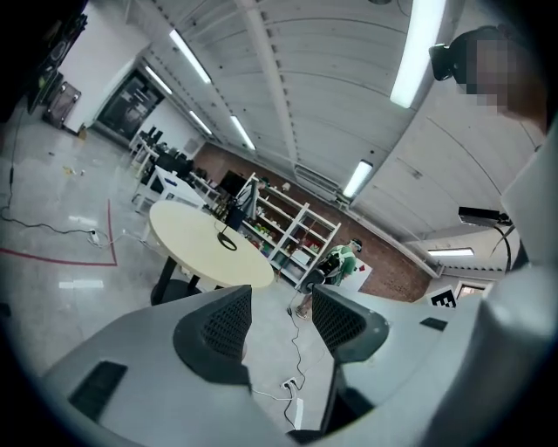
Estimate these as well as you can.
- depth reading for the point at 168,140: 11.2 feet
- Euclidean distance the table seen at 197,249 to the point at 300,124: 8.5 feet
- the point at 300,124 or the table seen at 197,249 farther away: the point at 300,124
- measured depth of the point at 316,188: 11.5 feet
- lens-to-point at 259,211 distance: 12.0 feet
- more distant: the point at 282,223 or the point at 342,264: the point at 282,223
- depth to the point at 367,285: 10.1 feet
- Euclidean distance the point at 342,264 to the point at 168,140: 20.6 feet
